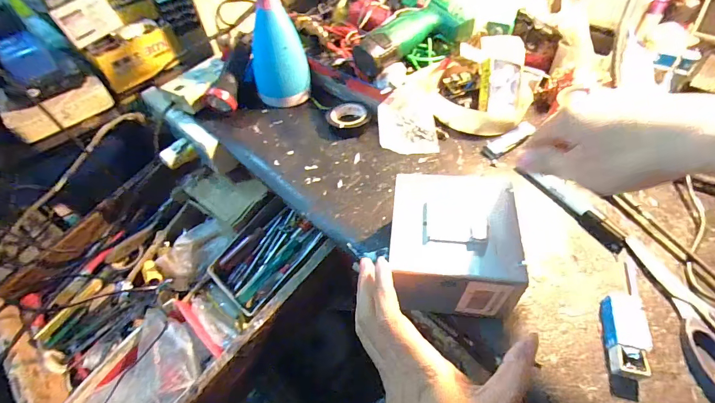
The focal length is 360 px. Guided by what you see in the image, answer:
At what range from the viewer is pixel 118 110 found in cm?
61.3

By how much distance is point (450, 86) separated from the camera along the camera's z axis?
0.543 metres

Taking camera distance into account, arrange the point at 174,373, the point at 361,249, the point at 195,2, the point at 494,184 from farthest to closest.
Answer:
the point at 195,2, the point at 174,373, the point at 361,249, the point at 494,184

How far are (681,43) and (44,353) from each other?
40.93 inches

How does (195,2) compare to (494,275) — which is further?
(195,2)

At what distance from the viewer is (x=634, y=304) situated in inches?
13.13

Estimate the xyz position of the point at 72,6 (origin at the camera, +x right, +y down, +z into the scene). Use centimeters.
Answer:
(-41.8, -28.6, 53.2)

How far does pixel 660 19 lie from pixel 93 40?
2.894ft

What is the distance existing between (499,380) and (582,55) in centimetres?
51.2

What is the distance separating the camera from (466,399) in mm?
233

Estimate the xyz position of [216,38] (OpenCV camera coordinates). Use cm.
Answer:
(-24.5, -28.3, 63.2)

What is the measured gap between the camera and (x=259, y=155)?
1.678 feet

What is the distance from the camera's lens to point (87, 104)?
570 mm

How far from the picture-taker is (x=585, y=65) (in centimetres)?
53.5

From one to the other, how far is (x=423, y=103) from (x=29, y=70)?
1.888ft

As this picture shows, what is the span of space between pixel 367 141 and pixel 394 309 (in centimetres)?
30.0

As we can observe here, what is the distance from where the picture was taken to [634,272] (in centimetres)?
36.2

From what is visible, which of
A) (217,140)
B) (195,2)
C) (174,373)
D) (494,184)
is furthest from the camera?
(195,2)

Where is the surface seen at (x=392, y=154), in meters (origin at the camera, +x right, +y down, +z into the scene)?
(0.046, -0.063, 0.484)

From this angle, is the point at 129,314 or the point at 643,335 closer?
the point at 643,335

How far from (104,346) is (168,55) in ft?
1.624

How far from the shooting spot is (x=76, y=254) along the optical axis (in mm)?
605
